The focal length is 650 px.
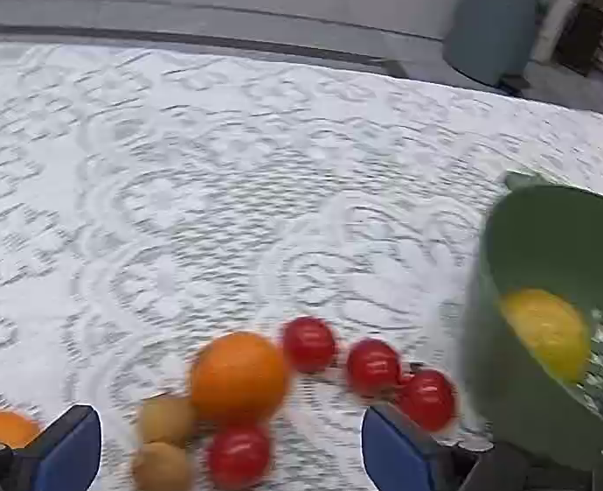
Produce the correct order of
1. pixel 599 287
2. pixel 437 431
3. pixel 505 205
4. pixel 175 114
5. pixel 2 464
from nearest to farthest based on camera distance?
pixel 2 464 < pixel 437 431 < pixel 505 205 < pixel 599 287 < pixel 175 114

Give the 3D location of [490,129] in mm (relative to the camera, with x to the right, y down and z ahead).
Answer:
(186, -112, 614)

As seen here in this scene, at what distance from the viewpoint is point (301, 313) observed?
1.229 ft

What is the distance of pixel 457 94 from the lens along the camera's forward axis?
654 mm

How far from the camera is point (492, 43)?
1.699 m

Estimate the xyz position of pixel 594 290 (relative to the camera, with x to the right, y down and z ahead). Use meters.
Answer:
(0.205, 0.030, 0.423)

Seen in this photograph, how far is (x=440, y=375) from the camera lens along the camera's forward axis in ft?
1.082

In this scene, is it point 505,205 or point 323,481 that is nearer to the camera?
point 323,481

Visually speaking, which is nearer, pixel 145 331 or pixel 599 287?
pixel 145 331

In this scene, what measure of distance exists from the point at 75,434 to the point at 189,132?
0.389 m

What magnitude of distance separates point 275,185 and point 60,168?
5.94 inches

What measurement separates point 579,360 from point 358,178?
227 mm

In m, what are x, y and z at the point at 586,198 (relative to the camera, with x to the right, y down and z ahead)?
(0.186, -0.031, 0.396)

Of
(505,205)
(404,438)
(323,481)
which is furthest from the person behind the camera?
(505,205)

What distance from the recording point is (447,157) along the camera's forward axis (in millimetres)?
550

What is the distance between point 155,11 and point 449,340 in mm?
1490

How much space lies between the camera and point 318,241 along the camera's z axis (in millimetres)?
426

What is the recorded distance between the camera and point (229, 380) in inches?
11.11

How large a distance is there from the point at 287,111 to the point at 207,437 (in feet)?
1.048

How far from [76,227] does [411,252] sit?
21.9cm

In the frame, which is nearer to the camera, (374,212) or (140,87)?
(374,212)

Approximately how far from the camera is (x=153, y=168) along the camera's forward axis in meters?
0.444

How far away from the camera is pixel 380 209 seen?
467 mm
